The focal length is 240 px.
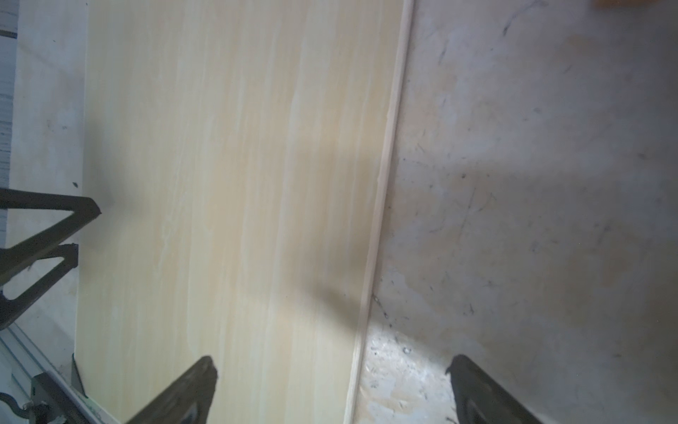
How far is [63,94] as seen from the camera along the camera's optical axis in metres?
0.267

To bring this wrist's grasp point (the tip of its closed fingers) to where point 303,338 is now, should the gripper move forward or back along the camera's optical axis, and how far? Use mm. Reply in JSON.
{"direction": "forward", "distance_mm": 51}

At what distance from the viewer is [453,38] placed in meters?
0.109

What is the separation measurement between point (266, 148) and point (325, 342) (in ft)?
0.384

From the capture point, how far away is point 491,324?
10.7 cm

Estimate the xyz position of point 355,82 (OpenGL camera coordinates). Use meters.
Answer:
(0.011, 0.072, -0.128)

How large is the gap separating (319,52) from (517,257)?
5.55 inches

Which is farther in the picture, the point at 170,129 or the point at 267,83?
the point at 170,129

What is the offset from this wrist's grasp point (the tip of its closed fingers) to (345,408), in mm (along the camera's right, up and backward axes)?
(6, -47, -41)

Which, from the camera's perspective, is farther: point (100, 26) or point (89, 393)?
point (89, 393)

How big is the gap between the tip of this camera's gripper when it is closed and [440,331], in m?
0.055

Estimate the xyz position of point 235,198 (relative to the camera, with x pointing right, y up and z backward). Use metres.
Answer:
(-0.069, 0.018, -0.165)

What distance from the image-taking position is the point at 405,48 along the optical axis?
0.385ft

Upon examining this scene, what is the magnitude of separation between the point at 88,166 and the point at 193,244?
0.570 feet

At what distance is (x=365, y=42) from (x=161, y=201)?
190 mm

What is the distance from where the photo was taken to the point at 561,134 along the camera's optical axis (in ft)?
0.313

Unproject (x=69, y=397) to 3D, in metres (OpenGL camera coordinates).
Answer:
(-0.291, -0.175, -0.258)

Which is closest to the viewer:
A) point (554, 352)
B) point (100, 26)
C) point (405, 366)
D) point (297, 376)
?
point (554, 352)

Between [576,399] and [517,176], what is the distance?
0.287 feet

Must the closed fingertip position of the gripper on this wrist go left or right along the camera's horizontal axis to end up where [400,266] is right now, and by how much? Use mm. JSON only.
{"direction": "right", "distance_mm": 33}

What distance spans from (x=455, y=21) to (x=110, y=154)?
297 mm

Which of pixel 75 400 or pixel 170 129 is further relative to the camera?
pixel 75 400

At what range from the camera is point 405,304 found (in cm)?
12.2

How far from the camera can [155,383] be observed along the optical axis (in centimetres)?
20.9

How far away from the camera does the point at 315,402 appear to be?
0.472 feet

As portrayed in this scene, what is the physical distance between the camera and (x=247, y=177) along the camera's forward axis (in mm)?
160

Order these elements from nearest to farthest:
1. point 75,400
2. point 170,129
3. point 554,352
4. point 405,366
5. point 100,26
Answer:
1. point 554,352
2. point 405,366
3. point 170,129
4. point 100,26
5. point 75,400
